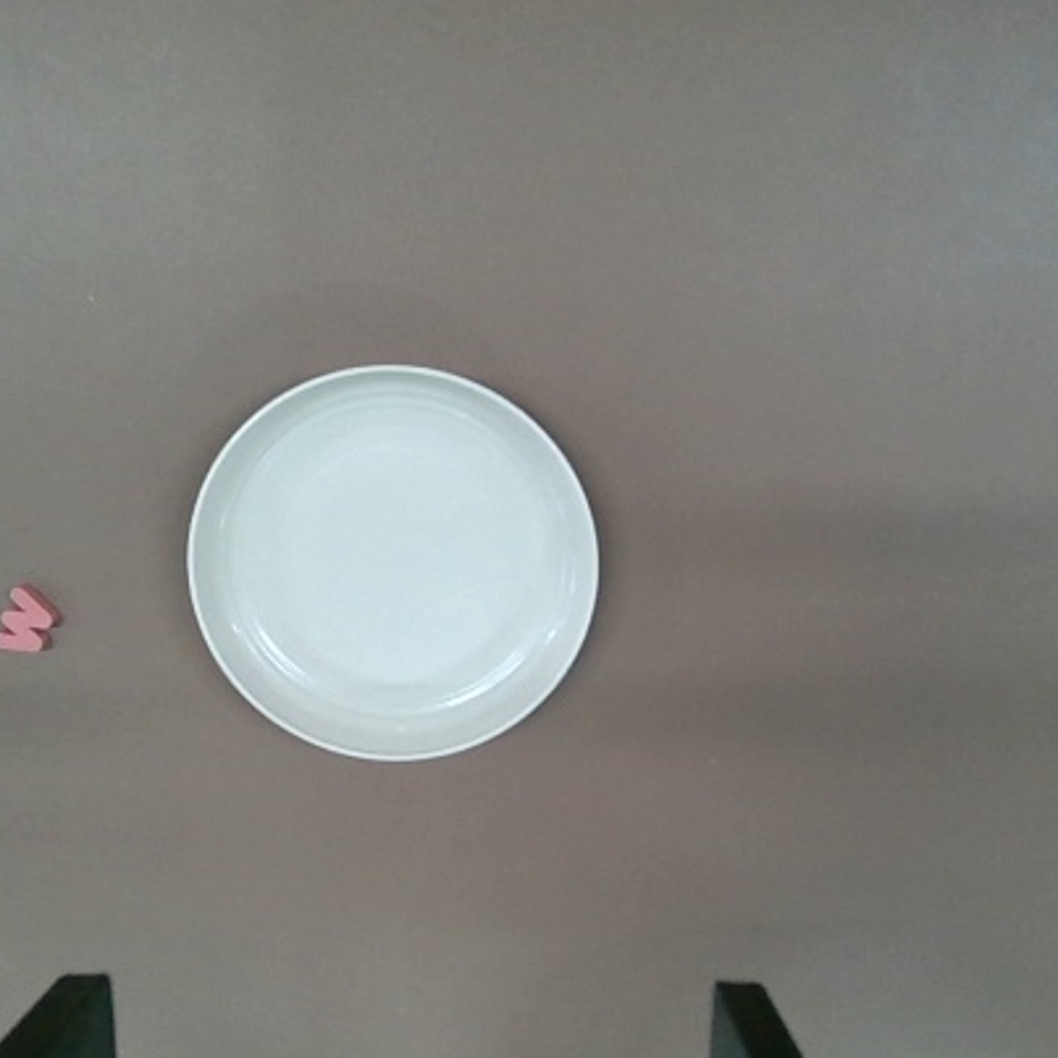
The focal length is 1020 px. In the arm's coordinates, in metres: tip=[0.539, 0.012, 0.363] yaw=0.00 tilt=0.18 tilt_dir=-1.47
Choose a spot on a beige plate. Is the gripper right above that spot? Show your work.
Beige plate: pixel (395, 563)
Where the gripper would land: (446, 542)
Error right in the image ≈ -0.026 m
Error up in the image ≈ -0.010 m
Image right, in the arm's axes = (cos(yaw), sin(yaw)) = (cos(0.00), sin(0.00)) = (1.000, 0.000)
Image up, in the arm's axes = (-sin(yaw), cos(yaw)) = (0.000, 1.000)
Move = error right · image right + error up · image up = -0.026 · (1.000, 0.000) + (-0.010) · (0.000, 1.000) = (-0.026, -0.010) m
Goal = tip + move = (0.539, 0.012) + (-0.026, -0.010) = (0.513, 0.002) m
Distance to move = √((-0.026)² + (-0.010)²) = 0.028 m
Lined up (within 0.02 m)? 0.028 ≥ 0.02, so no
